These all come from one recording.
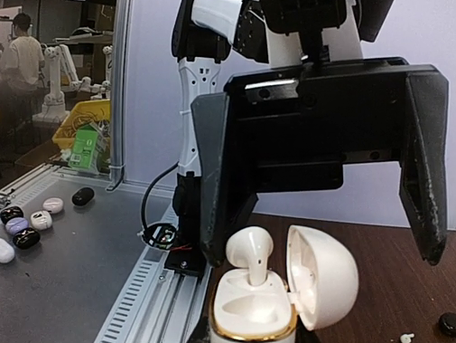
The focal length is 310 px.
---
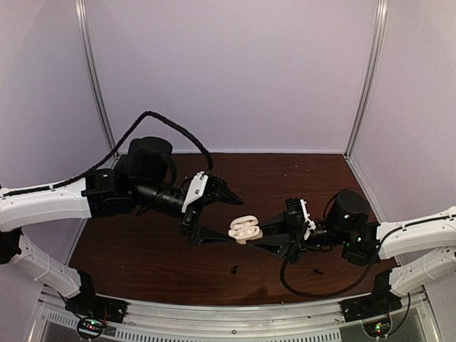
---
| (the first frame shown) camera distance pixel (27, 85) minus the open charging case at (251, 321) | 97 inches |
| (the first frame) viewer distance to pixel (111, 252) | 20 inches |
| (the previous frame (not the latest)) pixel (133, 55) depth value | 26 inches |
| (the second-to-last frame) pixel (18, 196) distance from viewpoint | 25 inches |
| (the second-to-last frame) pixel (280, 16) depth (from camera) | 5 inches |
